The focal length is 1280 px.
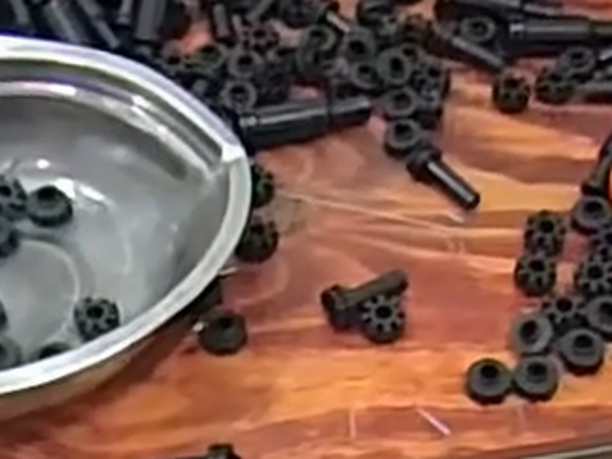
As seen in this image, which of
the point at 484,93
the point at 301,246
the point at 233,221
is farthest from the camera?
the point at 484,93

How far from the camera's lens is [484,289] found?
22.45 inches

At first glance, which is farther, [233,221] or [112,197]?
[112,197]

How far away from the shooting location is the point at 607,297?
21.80 inches

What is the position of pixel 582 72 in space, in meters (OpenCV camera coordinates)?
(0.141, -0.080, 0.645)

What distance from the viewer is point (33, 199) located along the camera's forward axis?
611 mm

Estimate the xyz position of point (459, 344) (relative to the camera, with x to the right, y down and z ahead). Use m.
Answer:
(0.067, 0.050, 0.554)

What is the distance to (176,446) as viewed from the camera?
1.751 feet

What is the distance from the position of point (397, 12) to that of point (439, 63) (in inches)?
1.58

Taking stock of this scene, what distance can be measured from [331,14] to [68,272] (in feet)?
0.655

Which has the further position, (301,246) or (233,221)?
(301,246)

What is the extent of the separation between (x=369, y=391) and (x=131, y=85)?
176 mm

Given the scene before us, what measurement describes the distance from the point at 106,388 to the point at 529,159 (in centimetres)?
23.2

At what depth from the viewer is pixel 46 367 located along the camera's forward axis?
48.3 cm

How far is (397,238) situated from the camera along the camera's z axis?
0.590 metres

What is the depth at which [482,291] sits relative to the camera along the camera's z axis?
570 millimetres

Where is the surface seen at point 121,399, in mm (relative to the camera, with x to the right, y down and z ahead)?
(-78, 72, 550)

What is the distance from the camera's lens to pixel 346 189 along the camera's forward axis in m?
0.614

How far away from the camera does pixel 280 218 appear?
0.604 metres

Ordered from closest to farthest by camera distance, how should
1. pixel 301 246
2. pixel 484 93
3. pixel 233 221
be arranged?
pixel 233 221 → pixel 301 246 → pixel 484 93

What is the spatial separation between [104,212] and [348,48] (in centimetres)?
15.3

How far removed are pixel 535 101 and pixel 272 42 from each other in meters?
0.139

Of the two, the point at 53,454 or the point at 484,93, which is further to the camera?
the point at 484,93
